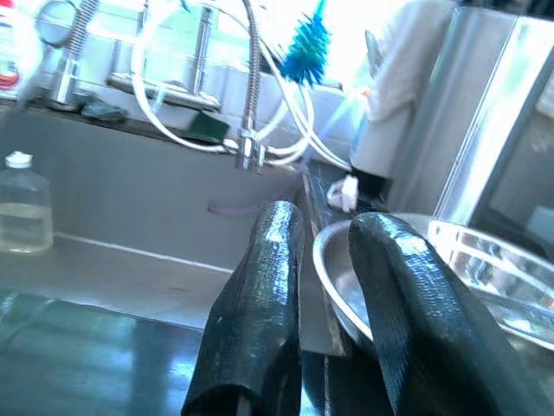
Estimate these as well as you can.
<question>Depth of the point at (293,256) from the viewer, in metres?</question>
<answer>Its depth is about 0.073 metres.</answer>
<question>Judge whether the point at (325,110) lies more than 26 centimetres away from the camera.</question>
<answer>Yep.</answer>
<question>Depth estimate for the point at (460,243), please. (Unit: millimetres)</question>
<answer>Its depth is about 288 millimetres.</answer>
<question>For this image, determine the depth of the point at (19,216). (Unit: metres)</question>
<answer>The point at (19,216) sits about 0.507 metres away.</answer>
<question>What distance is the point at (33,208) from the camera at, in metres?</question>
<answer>Looks like 0.514 metres.</answer>
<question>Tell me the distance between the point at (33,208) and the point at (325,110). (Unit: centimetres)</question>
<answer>47.4 centimetres</answer>
